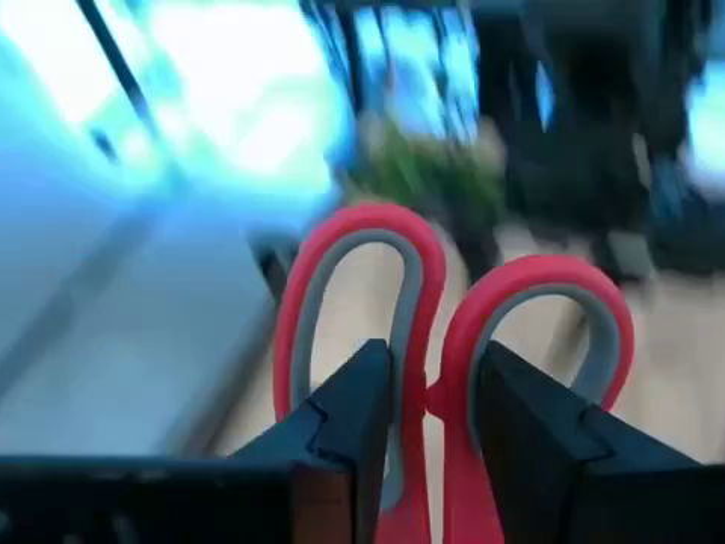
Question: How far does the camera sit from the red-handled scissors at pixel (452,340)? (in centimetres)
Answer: 9.8 cm

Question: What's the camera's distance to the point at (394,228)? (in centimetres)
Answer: 9.4 cm

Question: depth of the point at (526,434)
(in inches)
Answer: 2.8 in

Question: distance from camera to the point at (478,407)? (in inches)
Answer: 3.9 in

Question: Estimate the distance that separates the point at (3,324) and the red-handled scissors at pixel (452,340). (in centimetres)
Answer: 209.0 cm

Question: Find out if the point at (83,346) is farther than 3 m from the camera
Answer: no

